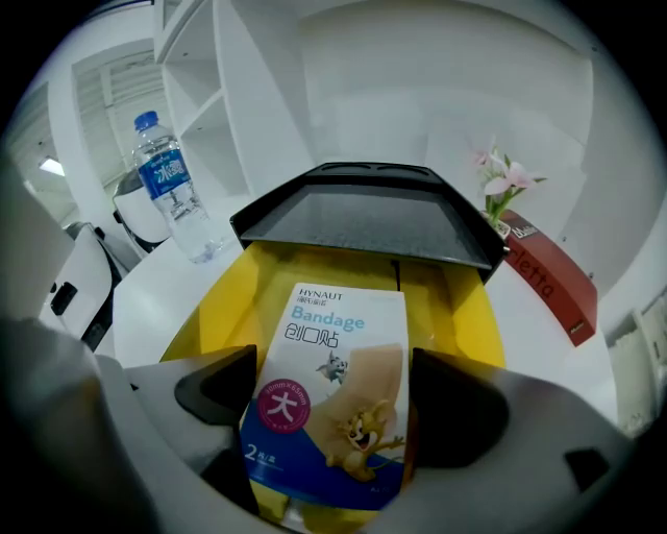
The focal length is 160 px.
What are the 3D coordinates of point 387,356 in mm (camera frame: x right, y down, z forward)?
(32, 54, 85)

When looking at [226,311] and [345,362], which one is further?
[226,311]

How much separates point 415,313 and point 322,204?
137mm

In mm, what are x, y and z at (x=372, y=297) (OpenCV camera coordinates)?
(28, 23, 114)

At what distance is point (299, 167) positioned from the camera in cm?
34.0

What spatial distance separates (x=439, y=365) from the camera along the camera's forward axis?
0.056 metres

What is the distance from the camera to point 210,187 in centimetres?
37.5

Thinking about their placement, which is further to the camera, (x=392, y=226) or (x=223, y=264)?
(x=223, y=264)

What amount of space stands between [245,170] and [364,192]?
0.717 feet

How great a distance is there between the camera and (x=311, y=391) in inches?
2.80

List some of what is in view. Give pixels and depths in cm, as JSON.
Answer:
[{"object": "package", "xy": [312, 344], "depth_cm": 9.3}, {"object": "yellow wall", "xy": [214, 302], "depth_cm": 10.0}]

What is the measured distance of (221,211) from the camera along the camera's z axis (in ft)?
1.168

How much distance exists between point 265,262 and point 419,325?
155 mm

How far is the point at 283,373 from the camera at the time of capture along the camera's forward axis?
0.071 meters

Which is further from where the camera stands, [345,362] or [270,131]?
[270,131]

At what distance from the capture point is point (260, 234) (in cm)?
12.3

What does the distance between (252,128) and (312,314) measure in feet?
1.052

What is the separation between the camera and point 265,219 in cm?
14.3
